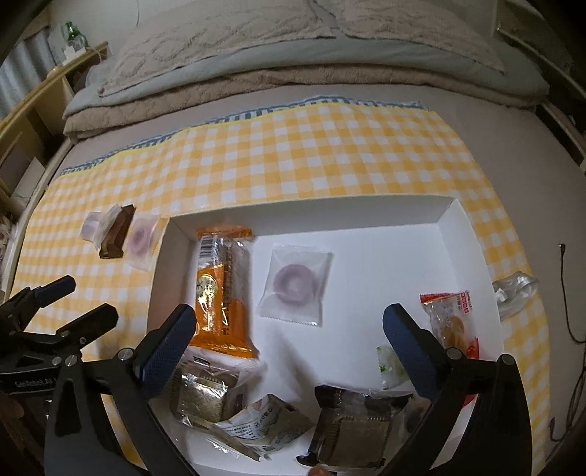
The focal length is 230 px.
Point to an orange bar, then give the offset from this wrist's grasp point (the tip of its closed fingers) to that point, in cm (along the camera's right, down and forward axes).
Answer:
(221,288), offset (-6.2, 0.7, 7.0)

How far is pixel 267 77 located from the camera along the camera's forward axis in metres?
0.470

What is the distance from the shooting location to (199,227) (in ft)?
0.776

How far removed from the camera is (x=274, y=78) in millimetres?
472

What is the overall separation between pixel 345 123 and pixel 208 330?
0.358 meters

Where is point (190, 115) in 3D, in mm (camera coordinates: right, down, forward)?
(-243, -317, 466)

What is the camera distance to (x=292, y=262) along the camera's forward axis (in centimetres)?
23.5

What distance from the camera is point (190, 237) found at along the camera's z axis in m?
0.245

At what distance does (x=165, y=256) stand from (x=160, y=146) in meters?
0.288

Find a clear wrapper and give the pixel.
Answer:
[514,288]

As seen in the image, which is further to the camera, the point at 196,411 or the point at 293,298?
the point at 293,298

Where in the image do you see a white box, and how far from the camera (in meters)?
[454, 220], 0.210 meters

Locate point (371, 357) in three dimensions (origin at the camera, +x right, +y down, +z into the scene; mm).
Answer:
(79, 110, 183)

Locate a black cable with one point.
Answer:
(564, 293)

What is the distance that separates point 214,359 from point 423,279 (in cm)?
23.1

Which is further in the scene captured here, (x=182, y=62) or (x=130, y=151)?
(x=182, y=62)

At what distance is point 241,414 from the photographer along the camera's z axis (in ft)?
0.462

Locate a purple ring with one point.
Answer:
(295, 283)

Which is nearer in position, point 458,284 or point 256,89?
point 458,284

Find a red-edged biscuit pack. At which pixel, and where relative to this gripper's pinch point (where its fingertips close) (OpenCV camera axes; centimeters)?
(453, 315), offset (15.8, 3.5, 3.7)

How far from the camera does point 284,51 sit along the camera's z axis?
1.397ft

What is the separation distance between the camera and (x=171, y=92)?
0.459 meters

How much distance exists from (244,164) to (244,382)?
0.911 feet
